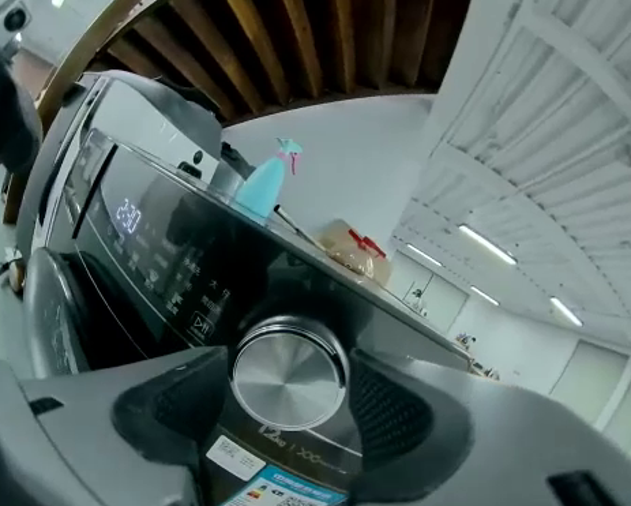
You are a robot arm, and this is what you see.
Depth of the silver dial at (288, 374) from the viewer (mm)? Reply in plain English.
I'd estimate 88 mm.
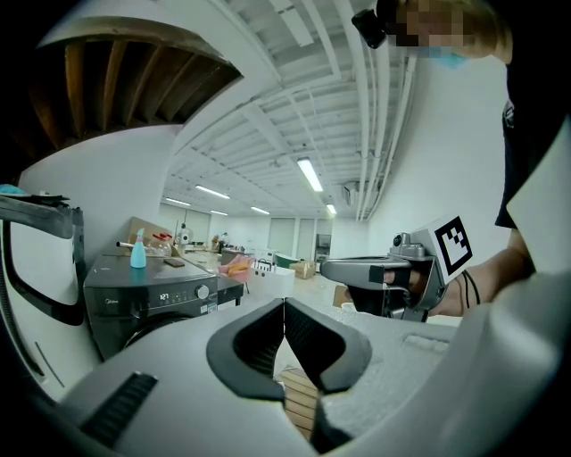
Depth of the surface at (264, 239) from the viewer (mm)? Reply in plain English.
I'd estimate 5512 mm.
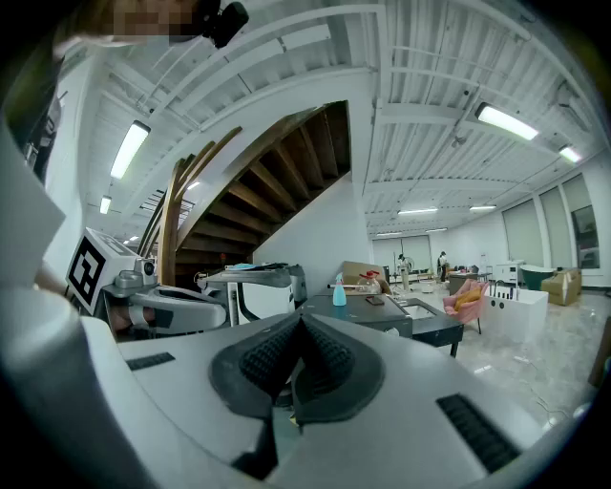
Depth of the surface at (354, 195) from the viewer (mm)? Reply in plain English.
I'd estimate 2177 mm.
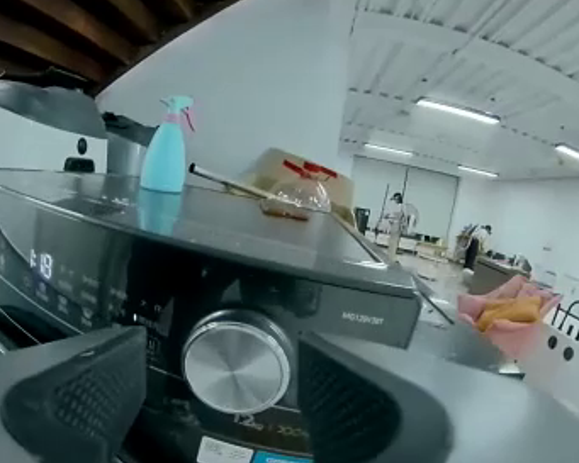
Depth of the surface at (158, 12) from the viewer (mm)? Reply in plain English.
I'd estimate 1182 mm.
